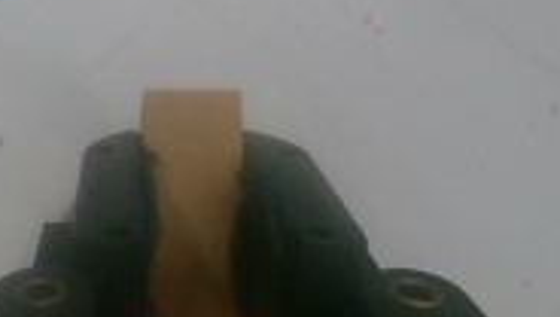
[request] i need the depth for the wooden stamp at <193, 187>
Use centimeters. Return JSON.
[reply] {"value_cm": 9.9}
[request] i need the depth for point <464, 126>
Use centimeters. Return JSON.
[reply] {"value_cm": 25.5}
[request] i need the depth for point <162, 132>
Use centimeters. Return JSON.
[reply] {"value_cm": 10.1}
[request] i need the depth for point <278, 275>
Use centimeters. Return JSON.
[reply] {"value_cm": 8.1}
